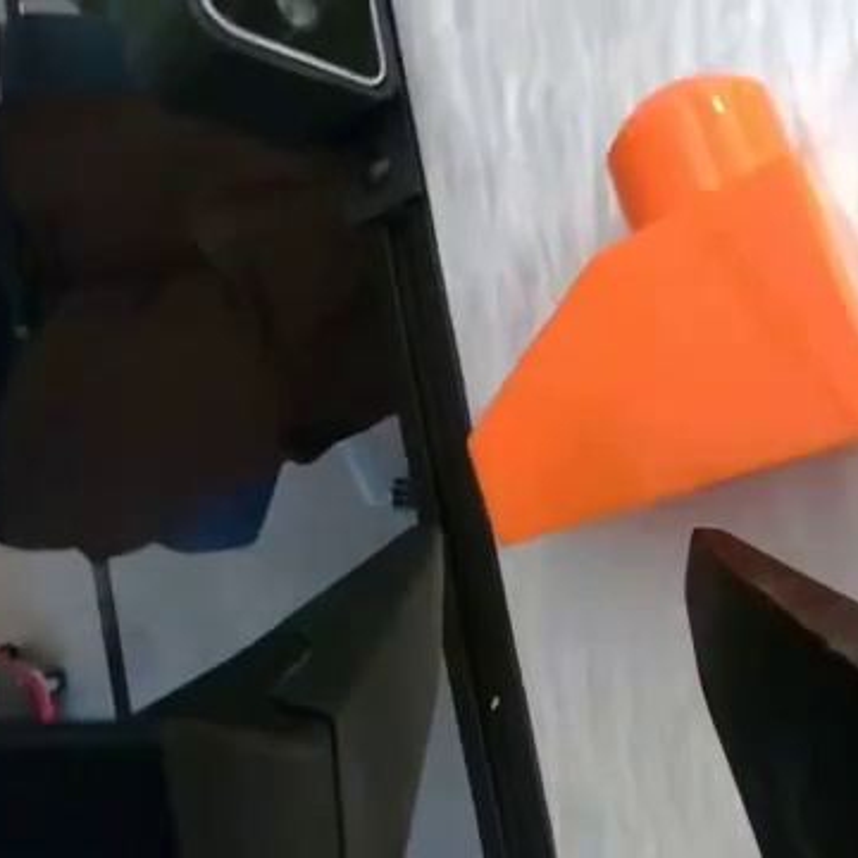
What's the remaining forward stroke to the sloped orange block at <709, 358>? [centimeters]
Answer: 0.5 cm from the fingertips.
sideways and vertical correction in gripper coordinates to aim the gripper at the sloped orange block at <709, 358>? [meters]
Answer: The gripper should go 0.018 m to the right and 0.028 m up.
